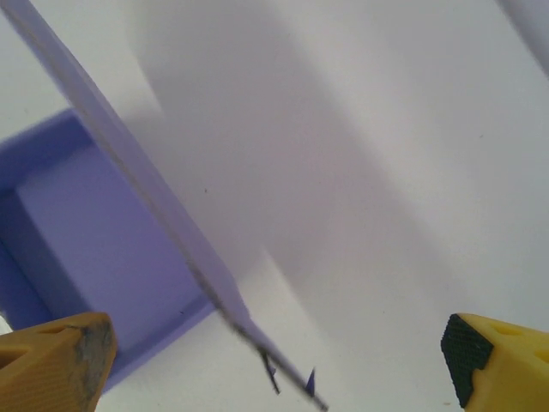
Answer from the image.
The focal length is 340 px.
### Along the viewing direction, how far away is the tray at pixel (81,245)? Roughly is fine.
23 centimeters.

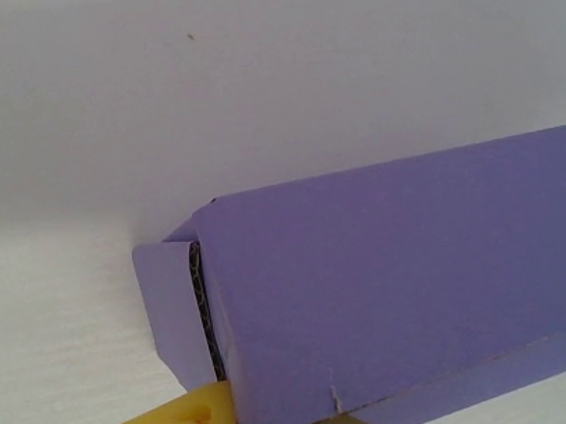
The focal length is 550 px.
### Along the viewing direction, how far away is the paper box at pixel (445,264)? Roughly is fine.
9 centimeters.

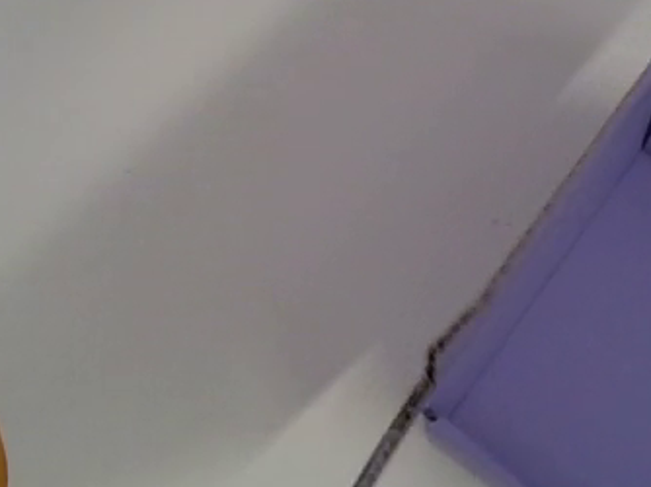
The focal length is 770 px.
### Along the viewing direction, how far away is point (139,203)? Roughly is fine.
31 centimeters.

